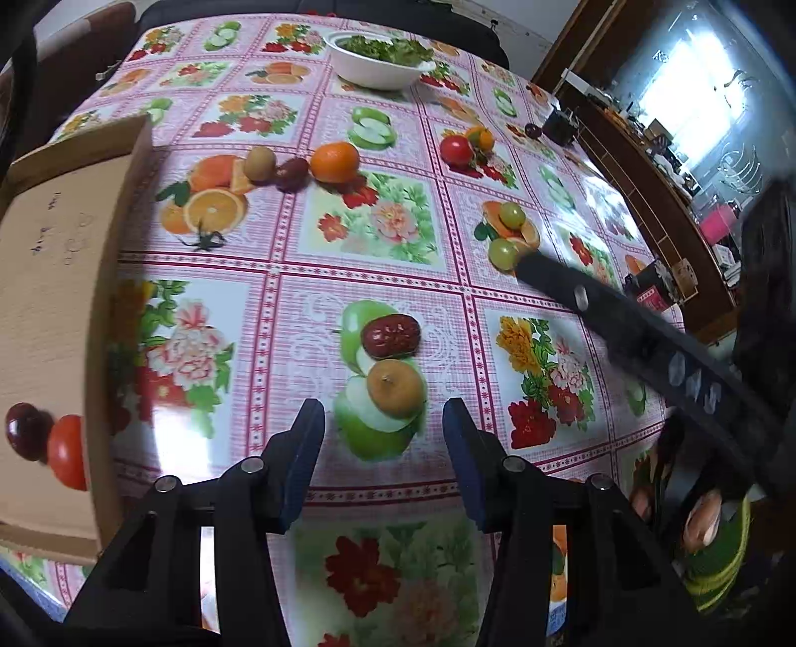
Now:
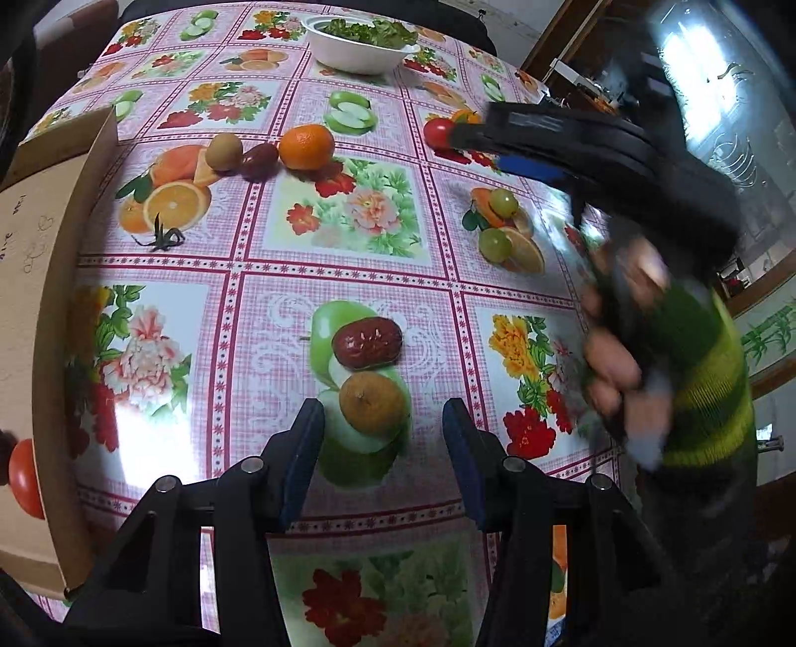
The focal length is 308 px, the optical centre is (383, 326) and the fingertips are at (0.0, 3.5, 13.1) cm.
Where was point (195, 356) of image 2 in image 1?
[237, 344]
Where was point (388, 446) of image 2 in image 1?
[407, 427]
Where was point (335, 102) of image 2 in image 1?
[357, 118]
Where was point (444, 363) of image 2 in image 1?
[456, 356]
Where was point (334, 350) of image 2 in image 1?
[362, 341]
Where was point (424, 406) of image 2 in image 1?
[438, 393]
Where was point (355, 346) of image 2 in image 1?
[381, 337]
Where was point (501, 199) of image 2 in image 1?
[510, 212]
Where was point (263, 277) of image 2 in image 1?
[298, 278]
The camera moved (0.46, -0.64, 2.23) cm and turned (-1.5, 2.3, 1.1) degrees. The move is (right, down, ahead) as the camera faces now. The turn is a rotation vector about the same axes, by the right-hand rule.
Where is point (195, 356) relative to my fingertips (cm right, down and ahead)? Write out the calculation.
Same point in image 1: (237, 344)
Lens distortion: too large to triangulate
Depth ~ 11.7 cm
Right of the camera ~ -8.3 cm
Down from the camera ~ 1.3 cm
Offset = (right, down, depth) - fingertips = (-8.3, 1.3, 11.7) - (0.0, 3.5, 13.1) = (-8.3, -2.2, -1.4) cm
Between the fingers? no
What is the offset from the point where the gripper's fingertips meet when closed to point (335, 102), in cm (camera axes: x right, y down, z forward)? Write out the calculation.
Same point in image 1: (357, 118)
Lens distortion: too large to triangulate
Depth ~ 23.0 cm
Right of the camera ~ -4.5 cm
Down from the camera ~ -21.1 cm
Offset = (right, down, depth) - fingertips = (-4.5, -21.1, 23.0) - (0.0, 3.5, 13.1) = (-4.5, -24.6, 9.9) cm
Between the fingers? no
